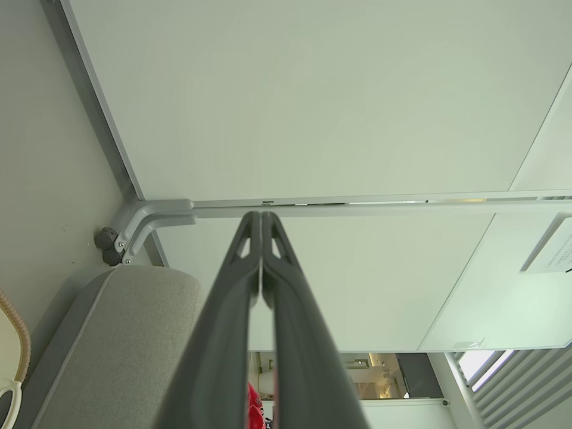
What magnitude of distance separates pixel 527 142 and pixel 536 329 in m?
1.153

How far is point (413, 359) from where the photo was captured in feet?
14.476

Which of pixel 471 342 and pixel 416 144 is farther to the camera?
pixel 471 342

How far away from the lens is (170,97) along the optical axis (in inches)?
27.51

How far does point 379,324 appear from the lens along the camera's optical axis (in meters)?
1.428

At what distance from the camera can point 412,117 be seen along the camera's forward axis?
30.25 inches

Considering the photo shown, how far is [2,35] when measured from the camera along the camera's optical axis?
468mm

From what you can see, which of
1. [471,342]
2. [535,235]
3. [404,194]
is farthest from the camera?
[471,342]

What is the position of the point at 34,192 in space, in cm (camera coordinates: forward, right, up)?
(55.5, -53.3, 4.5)

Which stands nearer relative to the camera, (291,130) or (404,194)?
(291,130)

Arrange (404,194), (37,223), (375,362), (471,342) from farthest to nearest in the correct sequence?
(375,362)
(471,342)
(404,194)
(37,223)

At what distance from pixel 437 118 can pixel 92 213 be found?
94.4 cm

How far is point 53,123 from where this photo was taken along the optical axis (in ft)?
1.994

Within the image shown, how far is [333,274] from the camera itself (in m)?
1.182

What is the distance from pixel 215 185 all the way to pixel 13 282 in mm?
544

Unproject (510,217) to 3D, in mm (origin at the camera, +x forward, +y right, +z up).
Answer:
(1018, 728, -8)

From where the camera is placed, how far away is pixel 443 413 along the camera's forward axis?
13.056 feet

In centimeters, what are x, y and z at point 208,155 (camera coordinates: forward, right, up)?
(81.5, -22.1, 16.8)

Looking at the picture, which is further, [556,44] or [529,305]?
[529,305]

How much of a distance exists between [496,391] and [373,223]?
3.706m

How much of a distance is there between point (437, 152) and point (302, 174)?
367mm

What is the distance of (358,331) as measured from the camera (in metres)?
1.470

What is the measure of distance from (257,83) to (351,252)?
682 mm
